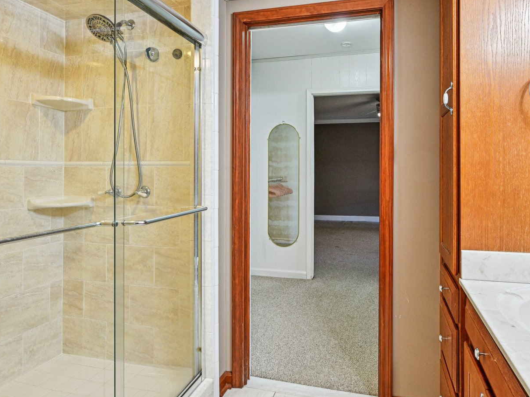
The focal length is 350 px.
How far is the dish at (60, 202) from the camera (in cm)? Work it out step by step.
Opposite edges: (27, 203), (93, 200)
Physical size ≈ 43.1 cm
Size in pixels = √((93 − 27)² + (203 − 200)²) = 66 px
Depth = focal length × physical size / size in pixels = 350 × 43.1 / 66 = 228.6 cm
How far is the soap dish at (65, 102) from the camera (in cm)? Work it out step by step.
Opposite edges: (31, 100), (93, 106)
Physical size ≈ 40.5 cm
Size in pixels = √((93 − 31)² + (106 − 100)²) = 62 px
Depth = focal length × physical size / size in pixels = 350 × 40.5 / 62 = 228.6 cm
